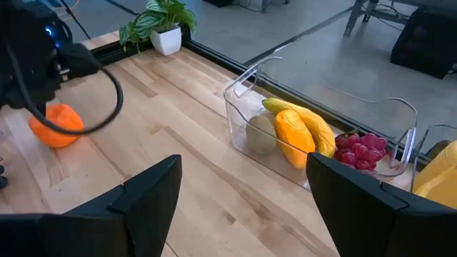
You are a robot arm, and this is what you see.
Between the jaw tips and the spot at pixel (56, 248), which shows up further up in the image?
The jaw tips.
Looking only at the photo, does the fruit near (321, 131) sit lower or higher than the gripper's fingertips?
Higher.
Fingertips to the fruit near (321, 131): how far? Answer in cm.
Around 31.9 cm.
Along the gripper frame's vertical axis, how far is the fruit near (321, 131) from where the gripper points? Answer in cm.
9.1 cm down.
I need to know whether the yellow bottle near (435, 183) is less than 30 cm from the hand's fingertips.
Yes.
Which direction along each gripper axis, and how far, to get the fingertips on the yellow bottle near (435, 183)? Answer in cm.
21.2 cm to the right, 8.8 cm down, 11.3 cm forward.
